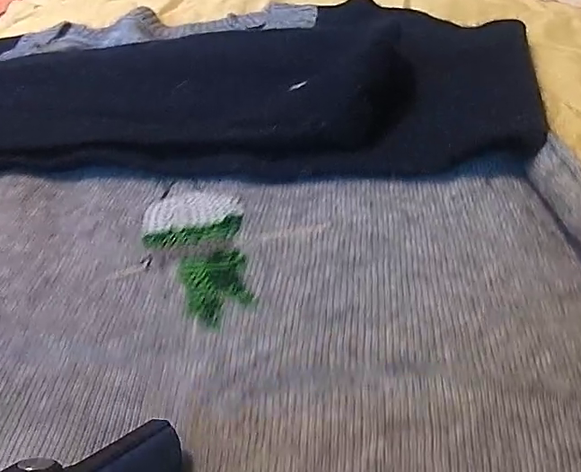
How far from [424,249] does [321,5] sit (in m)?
0.249

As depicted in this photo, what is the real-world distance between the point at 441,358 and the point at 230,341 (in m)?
0.054

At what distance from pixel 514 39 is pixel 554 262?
6.43 inches

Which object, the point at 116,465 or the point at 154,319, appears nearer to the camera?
the point at 116,465

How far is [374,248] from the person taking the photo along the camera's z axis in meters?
0.196

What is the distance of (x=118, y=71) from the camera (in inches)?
11.36

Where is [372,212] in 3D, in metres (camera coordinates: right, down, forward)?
(0.026, -0.008, 0.211)

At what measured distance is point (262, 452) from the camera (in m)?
0.141

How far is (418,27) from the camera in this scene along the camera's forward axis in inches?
13.01

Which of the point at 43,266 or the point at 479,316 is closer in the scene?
the point at 479,316

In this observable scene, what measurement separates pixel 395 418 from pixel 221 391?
0.042 metres

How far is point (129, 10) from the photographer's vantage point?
0.420 metres

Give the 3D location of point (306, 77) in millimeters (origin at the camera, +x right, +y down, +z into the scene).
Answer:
(5, -62, 256)

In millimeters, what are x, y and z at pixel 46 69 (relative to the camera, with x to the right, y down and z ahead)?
(-118, -79, 298)

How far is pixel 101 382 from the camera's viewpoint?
162mm

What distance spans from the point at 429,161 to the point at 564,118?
77mm

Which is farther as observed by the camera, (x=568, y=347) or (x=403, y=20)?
(x=403, y=20)

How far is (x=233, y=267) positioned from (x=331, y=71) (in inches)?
3.91

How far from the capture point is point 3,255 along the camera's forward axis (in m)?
0.209

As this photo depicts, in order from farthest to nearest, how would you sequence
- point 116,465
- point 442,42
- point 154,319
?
point 442,42 > point 154,319 > point 116,465

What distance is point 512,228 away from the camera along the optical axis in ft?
0.644

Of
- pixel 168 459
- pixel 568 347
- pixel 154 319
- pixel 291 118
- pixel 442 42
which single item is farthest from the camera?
pixel 442 42

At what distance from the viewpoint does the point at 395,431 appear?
0.143m
